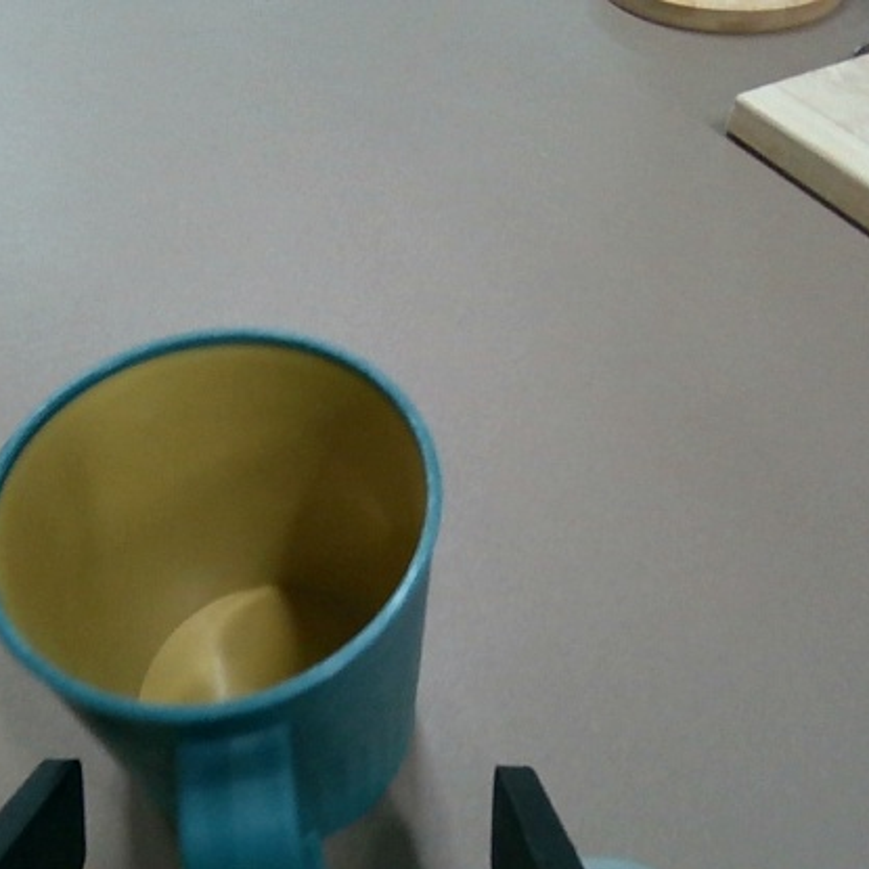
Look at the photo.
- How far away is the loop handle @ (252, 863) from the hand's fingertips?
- The distance separating the loop handle @ (252, 863) from the fingertips is 5.0 cm.
